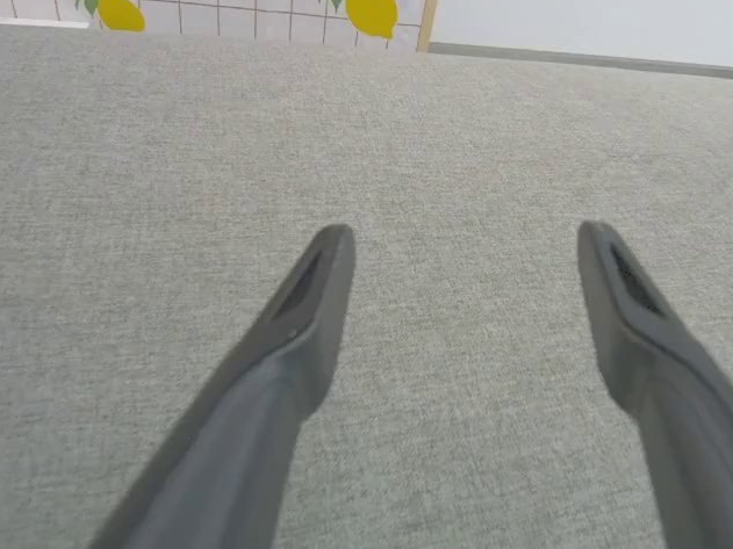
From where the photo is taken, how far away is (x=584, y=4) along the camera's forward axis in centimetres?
104.3

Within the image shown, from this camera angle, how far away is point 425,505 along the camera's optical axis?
150mm

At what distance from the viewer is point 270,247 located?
201 millimetres

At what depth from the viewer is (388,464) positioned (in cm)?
15.5

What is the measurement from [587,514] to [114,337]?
0.138 metres

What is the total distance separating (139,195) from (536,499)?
0.164 metres

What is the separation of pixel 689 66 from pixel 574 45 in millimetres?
335

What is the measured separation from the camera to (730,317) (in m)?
0.210

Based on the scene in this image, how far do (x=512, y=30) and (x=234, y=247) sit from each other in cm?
104.3

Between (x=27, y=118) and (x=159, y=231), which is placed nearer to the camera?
(x=159, y=231)

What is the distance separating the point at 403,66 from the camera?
1.125 ft

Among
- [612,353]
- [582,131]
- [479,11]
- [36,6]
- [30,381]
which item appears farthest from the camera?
[479,11]

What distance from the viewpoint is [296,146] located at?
247mm

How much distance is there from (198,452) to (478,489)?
0.104 m

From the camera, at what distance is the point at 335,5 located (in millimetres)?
804

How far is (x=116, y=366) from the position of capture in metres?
0.164

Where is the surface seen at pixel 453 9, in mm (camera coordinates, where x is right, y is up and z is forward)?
(163, 504, 1011)

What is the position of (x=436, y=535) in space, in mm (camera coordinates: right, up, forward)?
(18, -64, 145)

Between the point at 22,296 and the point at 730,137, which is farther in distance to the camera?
the point at 730,137

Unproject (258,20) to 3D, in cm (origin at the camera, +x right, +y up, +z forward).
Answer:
(-15.6, 36.9, 80.4)

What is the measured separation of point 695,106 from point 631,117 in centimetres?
8.2

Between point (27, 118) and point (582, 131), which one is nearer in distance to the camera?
point (27, 118)

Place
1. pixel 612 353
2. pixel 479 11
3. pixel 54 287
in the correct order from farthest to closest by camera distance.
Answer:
1. pixel 479 11
2. pixel 54 287
3. pixel 612 353
